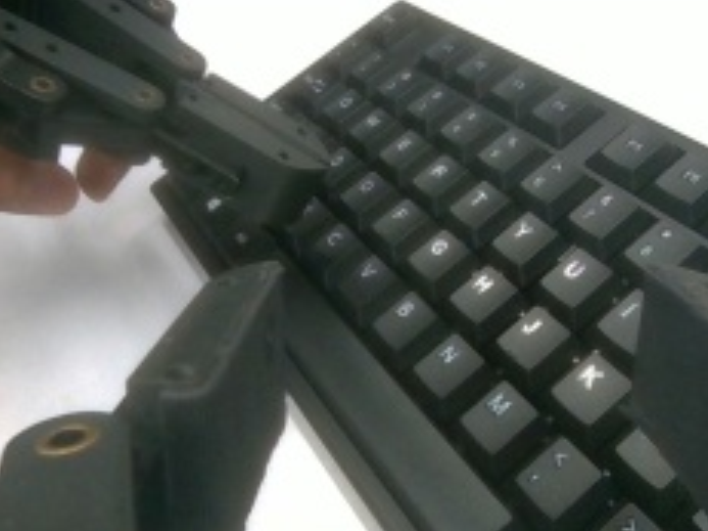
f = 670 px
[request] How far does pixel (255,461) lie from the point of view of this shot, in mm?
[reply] 86 millimetres.
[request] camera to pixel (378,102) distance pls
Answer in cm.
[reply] 23.8 centimetres.
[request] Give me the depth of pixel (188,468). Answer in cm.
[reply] 7.0 centimetres.
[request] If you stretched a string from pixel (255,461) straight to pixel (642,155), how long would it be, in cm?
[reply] 13.8 centimetres.
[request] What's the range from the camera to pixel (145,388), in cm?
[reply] 7.0 centimetres.
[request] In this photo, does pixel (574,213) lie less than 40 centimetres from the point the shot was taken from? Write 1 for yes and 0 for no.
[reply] 1
